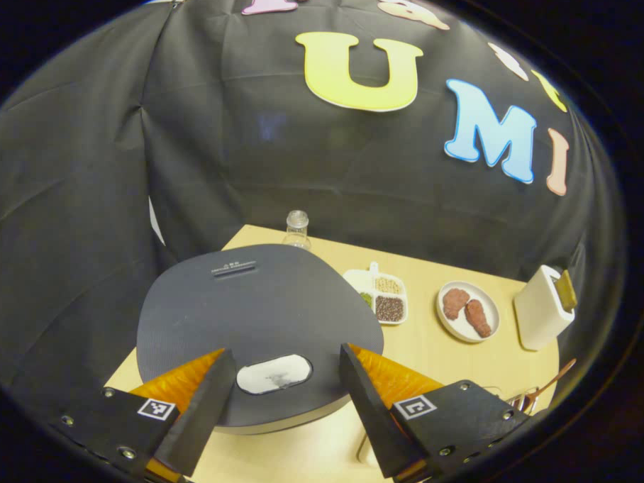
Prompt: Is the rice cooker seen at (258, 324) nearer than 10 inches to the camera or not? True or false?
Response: true

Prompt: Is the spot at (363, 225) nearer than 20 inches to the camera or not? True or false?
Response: false

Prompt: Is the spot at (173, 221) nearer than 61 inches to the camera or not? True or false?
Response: true

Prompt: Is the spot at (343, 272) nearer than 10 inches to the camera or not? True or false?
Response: false

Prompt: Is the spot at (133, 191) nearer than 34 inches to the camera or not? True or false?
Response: true

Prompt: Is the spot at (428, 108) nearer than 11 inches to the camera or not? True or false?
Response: false

